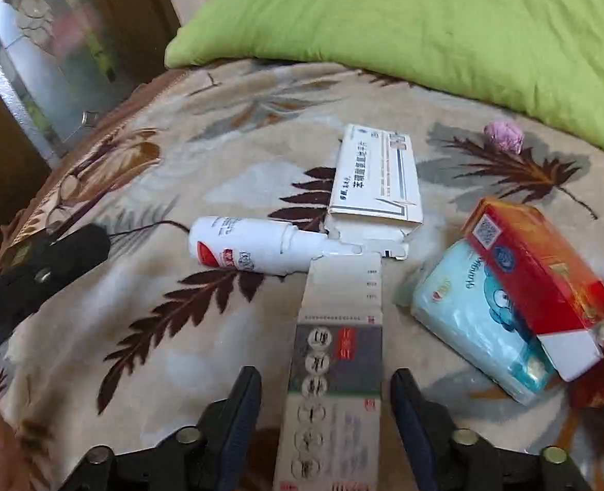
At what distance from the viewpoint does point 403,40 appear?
0.949ft

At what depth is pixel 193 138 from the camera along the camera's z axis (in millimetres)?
319

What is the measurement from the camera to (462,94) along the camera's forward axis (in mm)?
280

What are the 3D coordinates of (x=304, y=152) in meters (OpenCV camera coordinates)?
(0.001, -0.072, 0.237)

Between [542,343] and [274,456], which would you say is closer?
[542,343]

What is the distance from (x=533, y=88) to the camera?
225 millimetres

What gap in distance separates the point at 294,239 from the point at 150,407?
4.75 inches

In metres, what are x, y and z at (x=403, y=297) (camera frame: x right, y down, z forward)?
(0.053, 0.026, 0.158)

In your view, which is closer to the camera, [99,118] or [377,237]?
[377,237]

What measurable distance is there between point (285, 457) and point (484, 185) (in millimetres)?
210

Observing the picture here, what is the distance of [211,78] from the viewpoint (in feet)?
1.445

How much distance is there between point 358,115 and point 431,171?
0.320ft

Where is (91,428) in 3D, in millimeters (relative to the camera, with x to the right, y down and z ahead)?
(-130, 102, 135)

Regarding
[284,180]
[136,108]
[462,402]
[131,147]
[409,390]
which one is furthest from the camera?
[136,108]

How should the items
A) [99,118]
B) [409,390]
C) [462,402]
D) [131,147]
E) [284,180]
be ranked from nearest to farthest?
[409,390]
[462,402]
[284,180]
[131,147]
[99,118]

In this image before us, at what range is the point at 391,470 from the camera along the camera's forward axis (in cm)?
10.4

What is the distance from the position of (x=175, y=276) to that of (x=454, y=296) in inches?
6.41

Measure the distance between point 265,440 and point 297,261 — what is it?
0.090 metres

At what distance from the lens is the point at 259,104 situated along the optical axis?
33.1 cm

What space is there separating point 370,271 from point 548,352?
83mm

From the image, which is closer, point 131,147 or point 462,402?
point 462,402

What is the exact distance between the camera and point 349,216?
0.542 ft

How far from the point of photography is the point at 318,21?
33.4 centimetres
